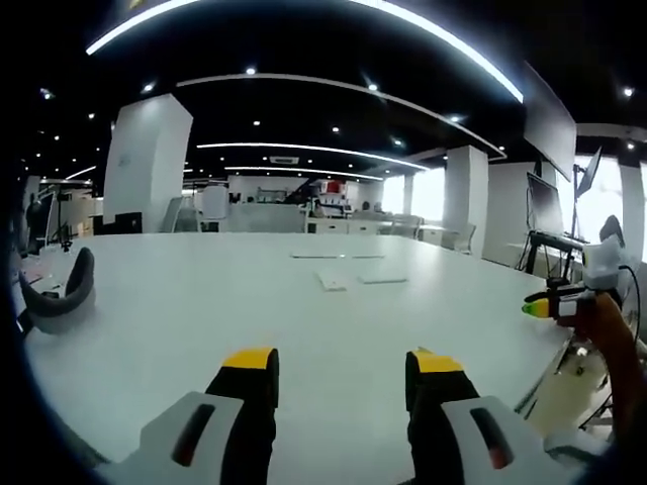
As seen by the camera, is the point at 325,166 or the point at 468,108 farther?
the point at 325,166

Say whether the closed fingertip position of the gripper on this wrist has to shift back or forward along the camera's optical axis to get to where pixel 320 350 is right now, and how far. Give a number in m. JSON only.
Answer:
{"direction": "forward", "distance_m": 0.081}

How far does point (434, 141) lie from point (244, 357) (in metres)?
5.384

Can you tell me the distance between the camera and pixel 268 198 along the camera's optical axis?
5.603 meters

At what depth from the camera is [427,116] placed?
3147 mm

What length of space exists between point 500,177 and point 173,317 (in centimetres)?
648.5

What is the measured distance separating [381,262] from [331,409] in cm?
51.9

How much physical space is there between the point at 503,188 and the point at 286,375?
625.2 centimetres

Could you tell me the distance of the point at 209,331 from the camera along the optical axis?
0.674ft

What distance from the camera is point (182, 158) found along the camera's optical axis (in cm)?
251.0

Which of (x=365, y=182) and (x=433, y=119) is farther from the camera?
(x=365, y=182)

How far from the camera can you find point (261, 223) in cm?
125.8

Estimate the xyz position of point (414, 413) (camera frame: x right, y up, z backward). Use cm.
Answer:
(3.2, -6.8, -6.4)

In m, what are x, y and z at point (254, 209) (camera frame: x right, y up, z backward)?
(-0.512, 0.241, -1.237)

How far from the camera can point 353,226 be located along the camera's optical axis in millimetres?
2790

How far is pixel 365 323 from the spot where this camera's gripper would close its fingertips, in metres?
0.153

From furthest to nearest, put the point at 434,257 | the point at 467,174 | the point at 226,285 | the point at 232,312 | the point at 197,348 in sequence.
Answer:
the point at 467,174, the point at 434,257, the point at 226,285, the point at 232,312, the point at 197,348

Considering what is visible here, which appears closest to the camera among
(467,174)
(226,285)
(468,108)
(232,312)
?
(232,312)

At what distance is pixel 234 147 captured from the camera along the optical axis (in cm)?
466.4

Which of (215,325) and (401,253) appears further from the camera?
(401,253)

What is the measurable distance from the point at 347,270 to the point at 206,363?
1.289 ft

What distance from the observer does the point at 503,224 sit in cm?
432.3

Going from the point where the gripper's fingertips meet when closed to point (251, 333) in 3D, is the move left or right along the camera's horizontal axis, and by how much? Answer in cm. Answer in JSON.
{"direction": "left", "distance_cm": 9.6}

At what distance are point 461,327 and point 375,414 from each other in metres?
0.189

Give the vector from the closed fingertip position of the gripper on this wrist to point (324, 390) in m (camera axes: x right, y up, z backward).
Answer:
(-0.008, -0.065, -0.023)

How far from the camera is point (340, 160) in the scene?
5489 millimetres

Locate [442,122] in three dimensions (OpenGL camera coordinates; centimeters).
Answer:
(200.6, 241.3, -322.7)
